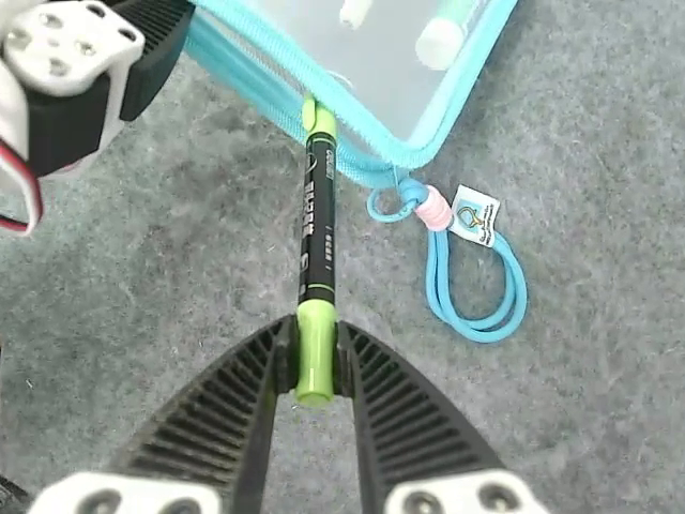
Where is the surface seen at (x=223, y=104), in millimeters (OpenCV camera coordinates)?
(-71, -84, 266)

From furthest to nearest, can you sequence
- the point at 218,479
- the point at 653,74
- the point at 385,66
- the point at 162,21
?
1. the point at 653,74
2. the point at 385,66
3. the point at 162,21
4. the point at 218,479

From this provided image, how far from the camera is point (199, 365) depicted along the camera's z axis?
0.265 metres

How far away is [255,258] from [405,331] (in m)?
0.093

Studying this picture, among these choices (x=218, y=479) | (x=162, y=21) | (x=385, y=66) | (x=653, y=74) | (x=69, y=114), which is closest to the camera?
(x=218, y=479)

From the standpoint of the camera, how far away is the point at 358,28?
0.822ft

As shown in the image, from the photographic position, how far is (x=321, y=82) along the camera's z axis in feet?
0.580

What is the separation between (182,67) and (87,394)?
0.184m

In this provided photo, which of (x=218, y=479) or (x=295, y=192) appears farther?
(x=295, y=192)

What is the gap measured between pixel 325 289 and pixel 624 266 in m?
0.216

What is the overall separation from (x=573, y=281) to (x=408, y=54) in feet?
0.512

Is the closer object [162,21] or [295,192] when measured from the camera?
[162,21]

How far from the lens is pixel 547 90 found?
0.915 ft

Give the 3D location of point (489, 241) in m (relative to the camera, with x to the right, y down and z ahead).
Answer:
(0.077, -0.009, 0.272)

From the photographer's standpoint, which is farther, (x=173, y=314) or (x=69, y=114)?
(x=173, y=314)

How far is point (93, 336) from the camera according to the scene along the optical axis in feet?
0.858

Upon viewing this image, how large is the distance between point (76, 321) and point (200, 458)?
21.5 cm

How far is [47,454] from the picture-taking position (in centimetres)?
26.0

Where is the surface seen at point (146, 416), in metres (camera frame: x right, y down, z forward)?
(-0.112, 0.086, 0.263)

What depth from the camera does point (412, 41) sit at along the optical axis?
25.1 cm

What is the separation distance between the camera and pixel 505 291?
0.897 feet

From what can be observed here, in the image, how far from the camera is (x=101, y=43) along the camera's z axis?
13.3 centimetres
